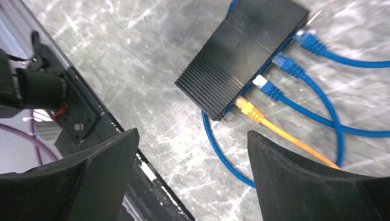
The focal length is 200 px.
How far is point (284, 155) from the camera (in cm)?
9.3
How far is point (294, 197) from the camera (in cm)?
7.6
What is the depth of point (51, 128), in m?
0.362
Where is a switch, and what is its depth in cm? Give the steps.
Position in the image: (239, 55)
Endpoints: (217, 27), (264, 68)
Apparent size = √((264 − 217)² + (68 − 27)²) = 62 px
Actual size ≈ 6.6 cm
Depth = focal length × actual size ÷ apparent size = 200 × 6.6 ÷ 62 = 21.3 cm
